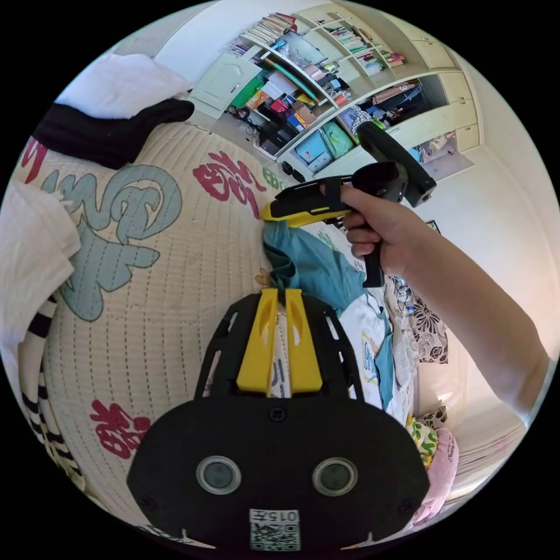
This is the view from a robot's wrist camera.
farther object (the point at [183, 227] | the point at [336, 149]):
The point at [336, 149]
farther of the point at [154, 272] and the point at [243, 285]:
The point at [243, 285]
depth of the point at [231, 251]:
0.16 metres
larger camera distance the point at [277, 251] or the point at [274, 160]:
The point at [274, 160]
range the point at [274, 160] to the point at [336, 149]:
0.73 metres
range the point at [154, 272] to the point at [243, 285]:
0.08 metres
